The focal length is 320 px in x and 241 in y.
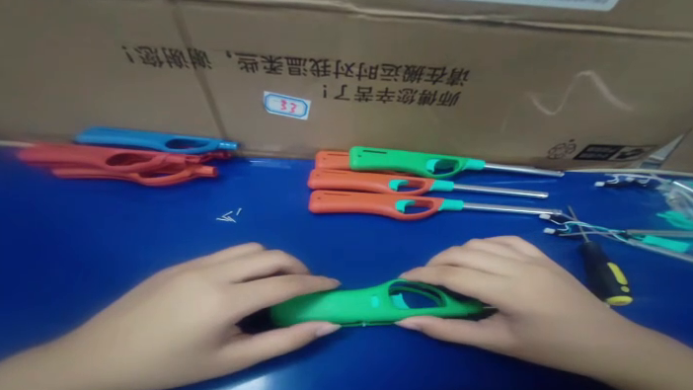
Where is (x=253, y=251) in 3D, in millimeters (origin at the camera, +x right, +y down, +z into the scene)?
(-60, 47, 200)

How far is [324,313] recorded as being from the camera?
20.0 centimetres

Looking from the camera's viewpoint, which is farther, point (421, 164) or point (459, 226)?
point (421, 164)

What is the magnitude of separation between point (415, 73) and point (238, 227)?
242 mm

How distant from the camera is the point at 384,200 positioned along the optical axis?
32.5 centimetres

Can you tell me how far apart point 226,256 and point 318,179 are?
0.576ft

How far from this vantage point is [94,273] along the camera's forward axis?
286 mm

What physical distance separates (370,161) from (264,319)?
0.23 metres

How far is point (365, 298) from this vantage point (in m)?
0.21

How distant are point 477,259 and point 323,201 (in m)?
0.17

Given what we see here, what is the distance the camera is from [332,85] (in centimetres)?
32.7

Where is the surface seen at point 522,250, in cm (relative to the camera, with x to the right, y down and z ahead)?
(12.6, 5.1, 21.7)

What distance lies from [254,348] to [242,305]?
38 millimetres

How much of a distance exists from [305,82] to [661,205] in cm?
45.6

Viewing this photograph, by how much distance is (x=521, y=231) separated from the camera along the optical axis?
32.1 cm

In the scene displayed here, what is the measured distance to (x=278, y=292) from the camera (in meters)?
0.17

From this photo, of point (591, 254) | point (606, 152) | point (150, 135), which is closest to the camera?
point (591, 254)

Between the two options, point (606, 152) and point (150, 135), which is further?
point (606, 152)

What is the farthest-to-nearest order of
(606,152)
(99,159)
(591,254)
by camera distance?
(606,152)
(99,159)
(591,254)

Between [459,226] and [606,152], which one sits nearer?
[459,226]

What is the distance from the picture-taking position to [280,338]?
166mm

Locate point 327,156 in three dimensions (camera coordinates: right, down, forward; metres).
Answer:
(-0.021, -0.053, 0.374)

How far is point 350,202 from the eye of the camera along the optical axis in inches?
12.42
